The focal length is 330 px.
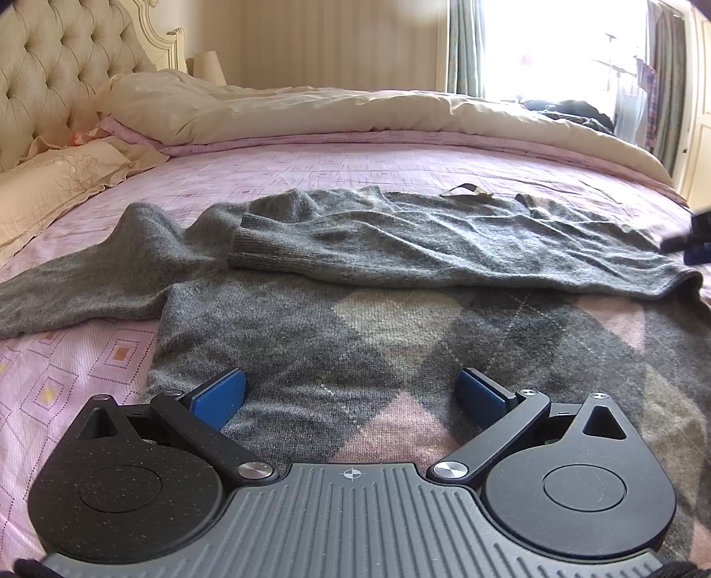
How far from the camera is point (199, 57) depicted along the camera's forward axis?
4.261 ft

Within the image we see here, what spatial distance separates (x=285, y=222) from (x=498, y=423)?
8.50 inches

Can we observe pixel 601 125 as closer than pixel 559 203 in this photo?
No

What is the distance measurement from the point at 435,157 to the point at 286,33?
207.4 cm

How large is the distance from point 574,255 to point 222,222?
0.277 m

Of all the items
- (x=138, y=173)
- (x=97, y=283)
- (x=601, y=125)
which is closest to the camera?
(x=97, y=283)

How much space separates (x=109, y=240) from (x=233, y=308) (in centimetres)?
17.2

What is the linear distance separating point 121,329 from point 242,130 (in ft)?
1.944

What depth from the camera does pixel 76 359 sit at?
140mm

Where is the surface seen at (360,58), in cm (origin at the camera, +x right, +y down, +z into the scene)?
(5.8, -151.6, 171.7)

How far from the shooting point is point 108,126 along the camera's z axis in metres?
0.581

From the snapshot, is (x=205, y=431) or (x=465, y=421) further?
(x=465, y=421)

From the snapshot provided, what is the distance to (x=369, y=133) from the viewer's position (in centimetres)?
62.5

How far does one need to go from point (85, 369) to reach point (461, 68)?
2.504 meters

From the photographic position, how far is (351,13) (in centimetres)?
153.7

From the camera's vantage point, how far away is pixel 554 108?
90.0cm

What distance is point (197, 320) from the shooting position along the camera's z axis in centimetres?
15.5

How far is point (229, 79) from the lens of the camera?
1.788 meters

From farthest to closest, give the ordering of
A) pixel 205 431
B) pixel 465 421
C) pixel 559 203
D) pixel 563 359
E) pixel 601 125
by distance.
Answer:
pixel 601 125 > pixel 559 203 > pixel 563 359 > pixel 465 421 > pixel 205 431

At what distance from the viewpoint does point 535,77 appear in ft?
5.236

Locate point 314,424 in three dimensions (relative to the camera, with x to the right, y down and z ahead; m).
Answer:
(-0.014, 0.048, 0.116)

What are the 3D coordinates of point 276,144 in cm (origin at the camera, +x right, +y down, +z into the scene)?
(-15.6, -31.6, 62.7)

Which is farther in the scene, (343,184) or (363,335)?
(343,184)
